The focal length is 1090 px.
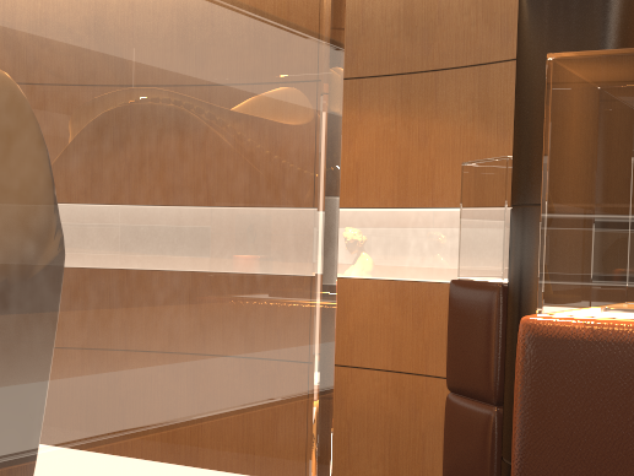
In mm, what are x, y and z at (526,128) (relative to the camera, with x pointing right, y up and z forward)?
(668, 349, 3529)

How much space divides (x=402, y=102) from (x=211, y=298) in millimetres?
5852

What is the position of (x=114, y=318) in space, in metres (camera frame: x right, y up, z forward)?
(-0.06, -0.02, 0.31)

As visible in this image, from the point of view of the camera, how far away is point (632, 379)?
6.52 feet

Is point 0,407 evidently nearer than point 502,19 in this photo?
Yes

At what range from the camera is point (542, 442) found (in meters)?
2.06

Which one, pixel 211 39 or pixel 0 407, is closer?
pixel 0 407

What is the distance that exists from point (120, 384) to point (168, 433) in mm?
30

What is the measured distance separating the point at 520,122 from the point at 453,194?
2319mm

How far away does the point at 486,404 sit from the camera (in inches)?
173

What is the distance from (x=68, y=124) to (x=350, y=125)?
6.08m

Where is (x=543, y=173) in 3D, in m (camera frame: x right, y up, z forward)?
(0.43, 0.12, 2.11)

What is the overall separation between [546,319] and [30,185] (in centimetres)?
188

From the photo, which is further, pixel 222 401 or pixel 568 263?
pixel 568 263

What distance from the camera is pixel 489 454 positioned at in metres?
4.31

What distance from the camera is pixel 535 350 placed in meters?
2.08

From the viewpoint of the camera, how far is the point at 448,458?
464 cm

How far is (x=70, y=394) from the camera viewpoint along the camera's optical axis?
0.96 feet

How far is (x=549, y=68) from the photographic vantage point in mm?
2116

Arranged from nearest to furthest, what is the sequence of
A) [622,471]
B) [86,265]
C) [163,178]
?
1. [86,265]
2. [163,178]
3. [622,471]

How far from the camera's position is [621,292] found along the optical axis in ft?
6.70

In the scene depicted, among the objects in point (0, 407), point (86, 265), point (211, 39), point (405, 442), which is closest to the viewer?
point (0, 407)

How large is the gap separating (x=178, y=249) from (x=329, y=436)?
0.13 metres
